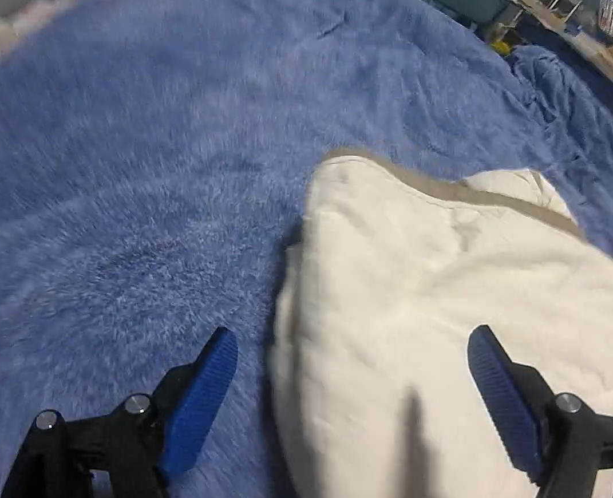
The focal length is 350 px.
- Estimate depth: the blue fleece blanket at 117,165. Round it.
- 26 cm
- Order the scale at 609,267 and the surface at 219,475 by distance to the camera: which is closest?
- This image doesn't seem to have a scale in it.
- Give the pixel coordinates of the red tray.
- I can't see the red tray here.
